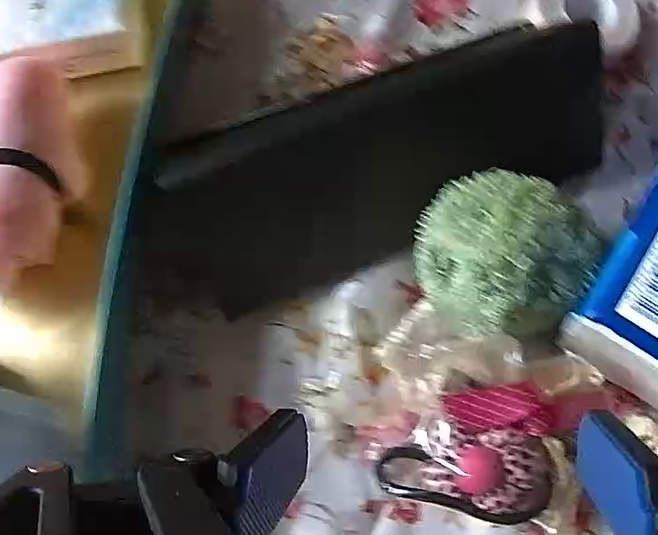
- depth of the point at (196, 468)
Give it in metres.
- about 0.107m
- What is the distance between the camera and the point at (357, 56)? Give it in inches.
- about 11.0in
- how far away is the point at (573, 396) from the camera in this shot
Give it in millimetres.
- about 211mm
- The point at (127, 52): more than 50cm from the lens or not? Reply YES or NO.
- NO
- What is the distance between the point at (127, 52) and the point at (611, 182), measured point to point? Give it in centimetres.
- about 21.2cm
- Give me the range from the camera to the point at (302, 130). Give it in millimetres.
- about 213mm
